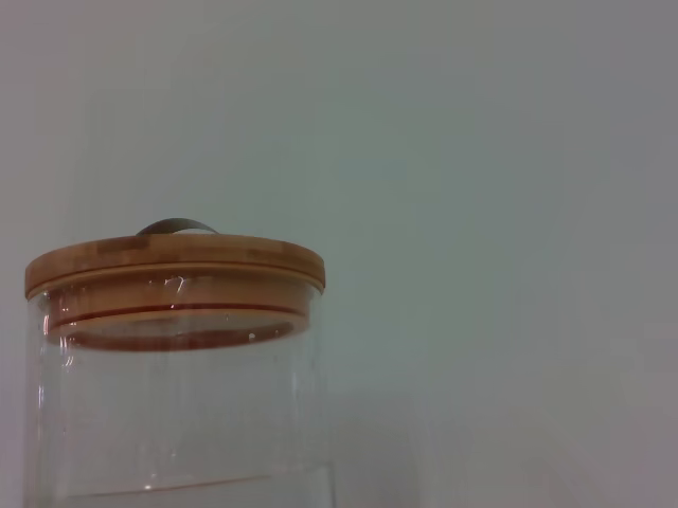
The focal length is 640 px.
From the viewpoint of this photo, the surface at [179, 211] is 502 millimeters away.
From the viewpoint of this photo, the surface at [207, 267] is 278 millimeters away.
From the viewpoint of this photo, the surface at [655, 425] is 411 millimeters away.
